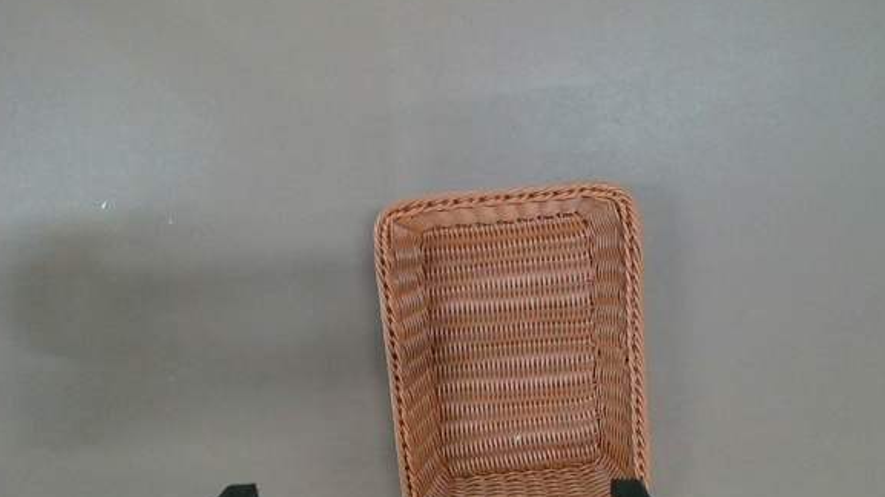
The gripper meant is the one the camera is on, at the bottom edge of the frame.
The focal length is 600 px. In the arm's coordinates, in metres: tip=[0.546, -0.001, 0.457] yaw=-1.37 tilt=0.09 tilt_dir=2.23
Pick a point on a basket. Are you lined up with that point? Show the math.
Basket: pixel (508, 287)
Spot straight below the gripper: (495, 266)
Offset right in the image ≈ 0.013 m
Offset up in the image ≈ -0.022 m
Image right, in the arm's axes = (cos(yaw), sin(yaw)) = (cos(-1.37), sin(-1.37)) = (0.199, -0.980)
Image up, in the arm's axes = (-sin(yaw), cos(yaw)) = (0.980, 0.199)
Move = offset right × image right + offset up × image up = 0.013 × (0.199, -0.980) + (-0.022) × (0.980, 0.199) = (-0.019, -0.017) m
Goal = tip + move = (0.546, -0.001) + (-0.019, -0.017) = (0.527, -0.018) m
Length of the move = √((-0.019)² + (-0.017)²) = 0.025 m
Lined up (within 0.02 m)? 0.025 ≥ 0.02, so no
